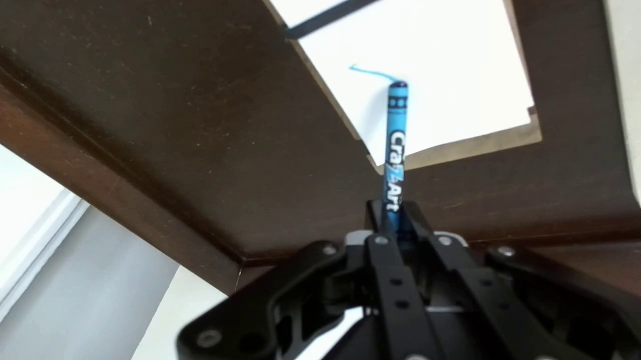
### Work out which of the point at (x=320, y=190) and the point at (x=329, y=323) is closer to the camera.
The point at (x=329, y=323).

### The point at (x=105, y=259) and the point at (x=383, y=142): which of them is farther from the lens?
The point at (x=105, y=259).

### Measure how far the point at (x=329, y=323) and the point at (x=383, y=142) are from each other.
About 3.7 inches.

### how far the point at (x=530, y=117) from the point at (x=493, y=322)
About 4.2 inches.

### Tell me if the point at (x=493, y=322) is nearer to the camera than 7 inches. Write 1 for yes and 0 for no.
1

### How far away from the viewer does the point at (x=547, y=161) sit?
About 7.8 inches.

### distance from the point at (x=547, y=161) to the point at (x=320, y=190)?
About 5.5 inches.

### The point at (x=530, y=117) — depth?
About 6.1 inches.

